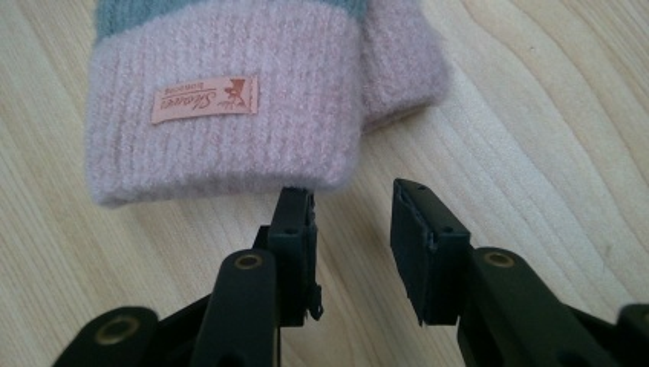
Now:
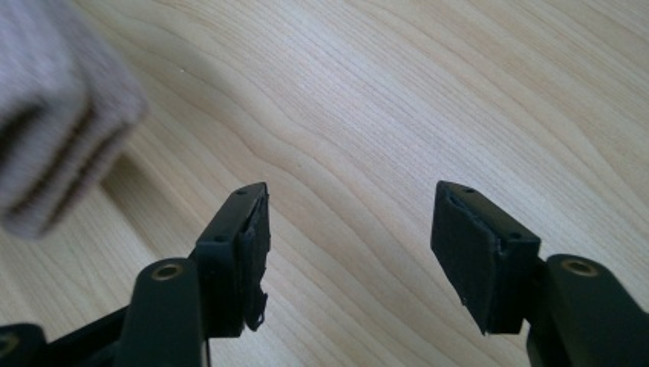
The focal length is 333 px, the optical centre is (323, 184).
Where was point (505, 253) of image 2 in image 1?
on the gripper
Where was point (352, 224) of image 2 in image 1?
[591, 150]
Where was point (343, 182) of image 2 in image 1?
[592, 89]
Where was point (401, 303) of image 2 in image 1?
[632, 270]
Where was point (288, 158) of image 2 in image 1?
[520, 34]
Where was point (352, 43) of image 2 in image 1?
out of view
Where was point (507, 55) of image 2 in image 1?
out of view
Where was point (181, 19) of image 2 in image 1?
out of view
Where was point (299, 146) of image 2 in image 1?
[540, 20]
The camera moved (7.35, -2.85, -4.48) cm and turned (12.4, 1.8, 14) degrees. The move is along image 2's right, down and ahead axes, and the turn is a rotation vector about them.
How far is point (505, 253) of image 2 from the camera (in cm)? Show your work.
In image 1: it moves with the camera, so can't triangulate
Estimated depth ≈ 6.8 cm
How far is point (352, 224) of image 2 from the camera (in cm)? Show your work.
In image 1: (591, 150)
Lens distortion: small
With the camera's turn undone = (591, 150) rotated by (-12.4, -1.8, -14) degrees = (563, 161)
Disparity in x = 563 − 352 = 211 px
Pixels from centre = 563 − 323 = 240 px
Depth = (focal length × move right − pixels from centre × move ahead) ÷ disparity = (333 × 7.35 − 240 × (-4.48)) ÷ 211 = (2447.55 − (-1075.2)) ÷ 211 = 3522.75 ÷ 211 = 16.7 cm
